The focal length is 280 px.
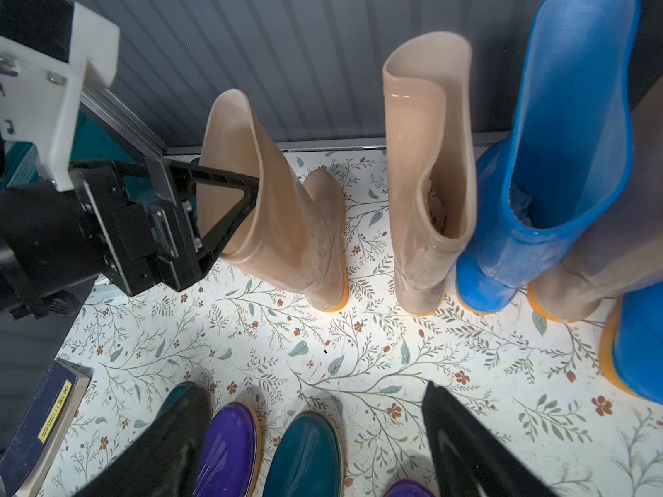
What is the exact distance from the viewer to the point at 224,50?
0.469 m

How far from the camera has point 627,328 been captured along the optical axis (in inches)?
10.79

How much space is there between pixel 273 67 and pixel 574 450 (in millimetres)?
621

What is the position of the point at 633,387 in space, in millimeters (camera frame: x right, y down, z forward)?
(282, 121, 277)

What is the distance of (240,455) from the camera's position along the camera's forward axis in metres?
0.349

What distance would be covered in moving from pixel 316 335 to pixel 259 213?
0.271 metres

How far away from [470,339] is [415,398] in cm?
9.8

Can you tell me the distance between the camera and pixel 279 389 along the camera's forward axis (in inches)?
16.01

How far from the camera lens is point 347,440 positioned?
1.171 feet

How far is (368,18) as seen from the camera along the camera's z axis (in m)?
0.376

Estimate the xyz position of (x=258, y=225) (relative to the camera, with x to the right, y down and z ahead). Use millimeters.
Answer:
(-53, -15, 197)

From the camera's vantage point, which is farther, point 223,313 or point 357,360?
point 223,313

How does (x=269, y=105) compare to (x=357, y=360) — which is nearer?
(x=357, y=360)

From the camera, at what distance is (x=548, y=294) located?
0.305 meters

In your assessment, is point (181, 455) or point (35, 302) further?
point (35, 302)

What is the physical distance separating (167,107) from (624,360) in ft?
2.808

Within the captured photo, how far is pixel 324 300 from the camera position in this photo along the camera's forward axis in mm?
373
